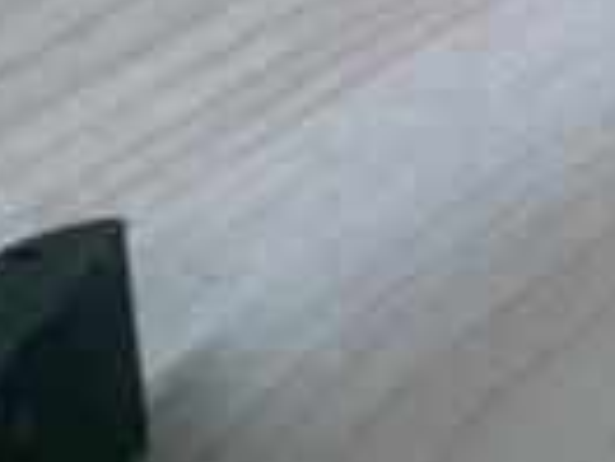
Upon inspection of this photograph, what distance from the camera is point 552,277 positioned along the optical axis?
4.28 inches

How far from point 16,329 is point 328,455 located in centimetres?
3.9

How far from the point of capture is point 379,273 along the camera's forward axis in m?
0.111

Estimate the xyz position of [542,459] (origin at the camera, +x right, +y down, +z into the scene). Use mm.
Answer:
(24, 23, 100)

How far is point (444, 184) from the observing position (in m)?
0.115

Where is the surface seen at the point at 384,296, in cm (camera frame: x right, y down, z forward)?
(0.9, 0.7, 11.0)

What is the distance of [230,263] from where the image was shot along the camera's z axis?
113mm

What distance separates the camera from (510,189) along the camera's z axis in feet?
0.374

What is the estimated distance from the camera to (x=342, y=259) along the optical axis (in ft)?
0.368

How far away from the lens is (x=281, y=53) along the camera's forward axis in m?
0.125

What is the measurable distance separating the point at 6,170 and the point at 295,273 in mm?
36

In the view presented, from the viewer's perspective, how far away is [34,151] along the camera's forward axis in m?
0.122

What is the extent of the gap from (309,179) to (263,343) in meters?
0.020

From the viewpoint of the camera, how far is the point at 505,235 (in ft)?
0.365

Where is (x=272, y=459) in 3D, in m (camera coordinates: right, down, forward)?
(-0.003, 0.023, 0.103)

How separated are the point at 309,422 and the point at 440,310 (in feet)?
0.060

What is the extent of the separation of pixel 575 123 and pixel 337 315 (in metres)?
0.036
